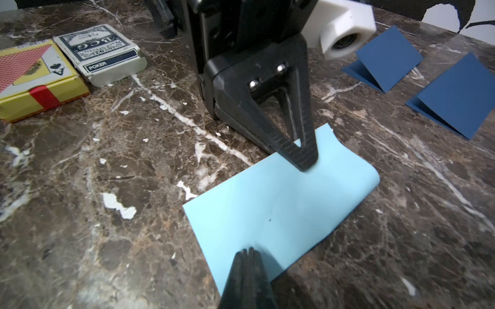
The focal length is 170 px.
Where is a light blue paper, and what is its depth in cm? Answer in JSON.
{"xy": [281, 203], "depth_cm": 10.8}
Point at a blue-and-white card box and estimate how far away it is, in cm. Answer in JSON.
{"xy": [98, 53], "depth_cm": 19.3}
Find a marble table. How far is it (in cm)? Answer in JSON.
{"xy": [134, 160], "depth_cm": 13.9}
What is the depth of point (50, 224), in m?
0.110
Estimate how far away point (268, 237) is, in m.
0.101
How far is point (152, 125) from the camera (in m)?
0.162
